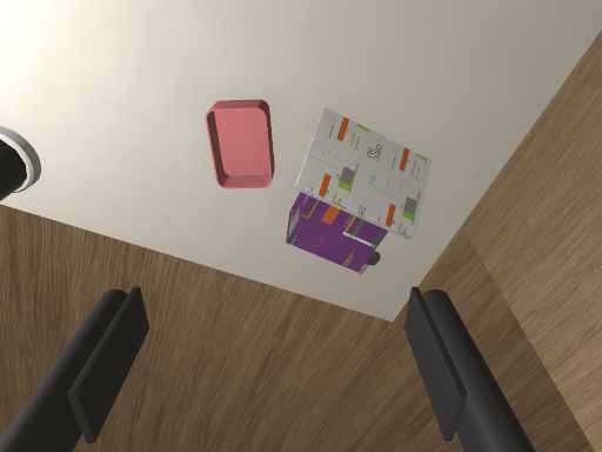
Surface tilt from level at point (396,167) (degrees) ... 52
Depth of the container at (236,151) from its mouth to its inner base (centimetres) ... 3
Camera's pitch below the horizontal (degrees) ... 57
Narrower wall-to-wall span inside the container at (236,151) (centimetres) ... 7
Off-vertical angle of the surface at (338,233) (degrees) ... 90
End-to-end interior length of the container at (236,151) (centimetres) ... 10
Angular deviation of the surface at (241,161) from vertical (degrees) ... 90
